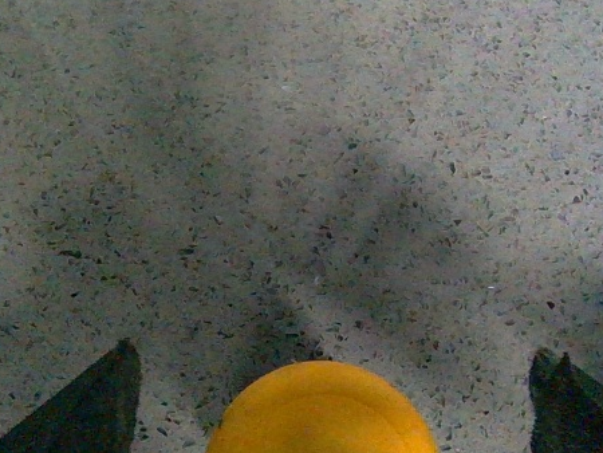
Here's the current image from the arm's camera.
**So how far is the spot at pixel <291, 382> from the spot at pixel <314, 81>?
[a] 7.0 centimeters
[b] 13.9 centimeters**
b

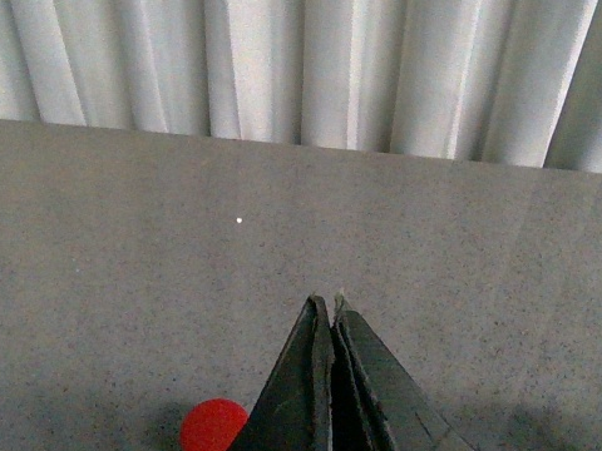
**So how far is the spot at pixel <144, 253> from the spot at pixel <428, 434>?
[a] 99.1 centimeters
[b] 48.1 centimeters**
b

